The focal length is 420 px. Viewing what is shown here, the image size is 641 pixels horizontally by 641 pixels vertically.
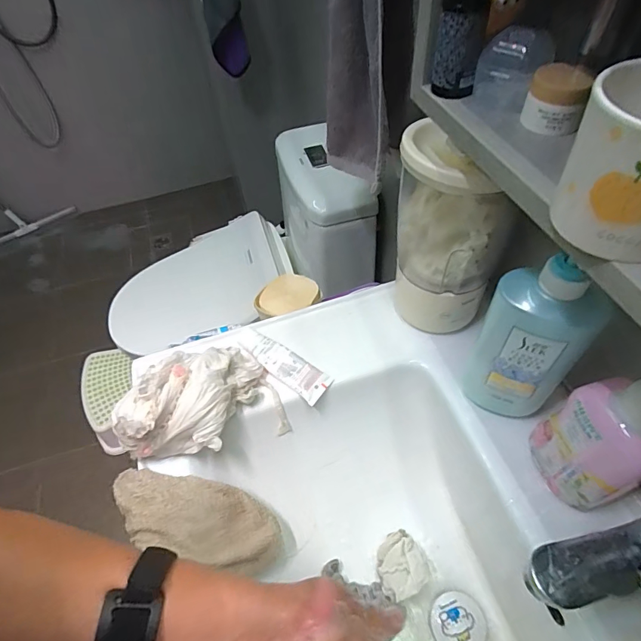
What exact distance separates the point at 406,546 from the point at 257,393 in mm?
262

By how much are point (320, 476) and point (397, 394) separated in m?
0.152

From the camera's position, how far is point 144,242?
201.1 cm

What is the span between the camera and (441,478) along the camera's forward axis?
574 millimetres

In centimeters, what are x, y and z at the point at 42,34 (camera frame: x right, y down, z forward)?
(-103.1, -106.2, 156.2)

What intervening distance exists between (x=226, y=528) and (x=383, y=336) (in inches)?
12.30

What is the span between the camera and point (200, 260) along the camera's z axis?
1.243 metres

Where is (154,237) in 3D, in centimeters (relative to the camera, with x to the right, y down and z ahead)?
(-79.5, -39.7, 202.1)

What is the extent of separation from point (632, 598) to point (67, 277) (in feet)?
7.185

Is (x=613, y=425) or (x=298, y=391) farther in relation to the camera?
(x=298, y=391)

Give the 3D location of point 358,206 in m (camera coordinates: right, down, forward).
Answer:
(0.078, -0.234, 0.864)

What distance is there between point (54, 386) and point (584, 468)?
6.022 feet

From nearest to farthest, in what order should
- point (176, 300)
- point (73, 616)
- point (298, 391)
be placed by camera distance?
point (73, 616)
point (298, 391)
point (176, 300)

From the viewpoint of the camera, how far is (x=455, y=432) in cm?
56.8

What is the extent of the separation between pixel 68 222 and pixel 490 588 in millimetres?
2274

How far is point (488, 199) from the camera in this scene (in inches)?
16.55

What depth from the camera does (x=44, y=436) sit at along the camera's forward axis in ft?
5.353

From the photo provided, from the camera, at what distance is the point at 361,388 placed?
559 millimetres

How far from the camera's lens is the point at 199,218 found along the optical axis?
2030 mm

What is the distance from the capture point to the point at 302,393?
1.730 ft

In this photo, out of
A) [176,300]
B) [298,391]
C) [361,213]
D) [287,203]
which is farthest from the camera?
[176,300]

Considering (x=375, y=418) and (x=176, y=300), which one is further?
(x=176, y=300)
